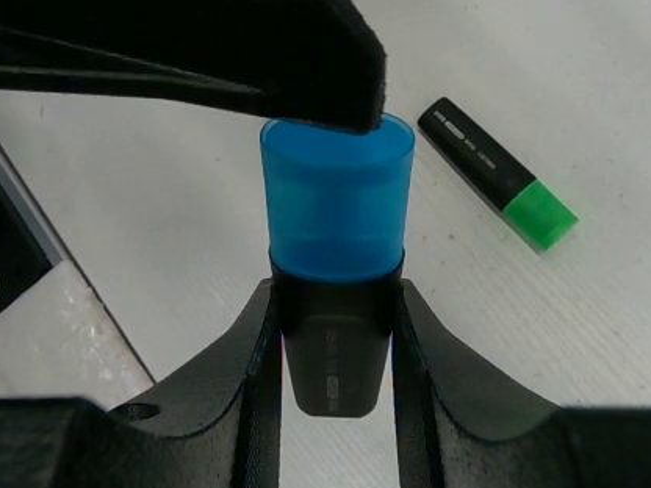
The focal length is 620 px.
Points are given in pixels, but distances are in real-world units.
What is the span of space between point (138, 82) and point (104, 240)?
0.333 metres

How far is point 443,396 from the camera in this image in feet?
0.268

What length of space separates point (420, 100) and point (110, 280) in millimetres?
220

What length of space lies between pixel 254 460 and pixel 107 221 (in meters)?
0.339

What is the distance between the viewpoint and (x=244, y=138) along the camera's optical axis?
1.261 ft

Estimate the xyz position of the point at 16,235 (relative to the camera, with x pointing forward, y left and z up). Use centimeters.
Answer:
(39.0, 19.3, 0.6)

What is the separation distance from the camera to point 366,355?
0.136m

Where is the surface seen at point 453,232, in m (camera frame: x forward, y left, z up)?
(0.351, -0.073, 0.007)

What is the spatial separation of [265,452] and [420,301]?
0.052 metres

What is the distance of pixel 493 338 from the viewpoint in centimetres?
33.8

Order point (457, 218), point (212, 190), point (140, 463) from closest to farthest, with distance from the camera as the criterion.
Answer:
point (140, 463), point (457, 218), point (212, 190)

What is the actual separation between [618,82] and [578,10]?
0.169ft

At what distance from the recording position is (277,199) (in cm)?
10.8

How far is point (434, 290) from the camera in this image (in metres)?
0.348

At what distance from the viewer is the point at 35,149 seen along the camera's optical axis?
412mm

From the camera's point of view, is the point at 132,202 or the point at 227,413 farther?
the point at 132,202

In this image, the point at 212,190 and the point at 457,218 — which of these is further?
the point at 212,190

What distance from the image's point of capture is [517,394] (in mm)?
83

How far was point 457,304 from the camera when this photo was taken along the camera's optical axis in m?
0.345

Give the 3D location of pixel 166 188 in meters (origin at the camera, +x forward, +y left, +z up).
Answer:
(0.389, 0.100, 0.035)

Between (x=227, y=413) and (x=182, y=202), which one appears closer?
(x=227, y=413)

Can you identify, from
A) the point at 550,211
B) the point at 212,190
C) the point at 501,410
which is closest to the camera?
the point at 501,410

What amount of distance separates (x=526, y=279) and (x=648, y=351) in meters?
0.073
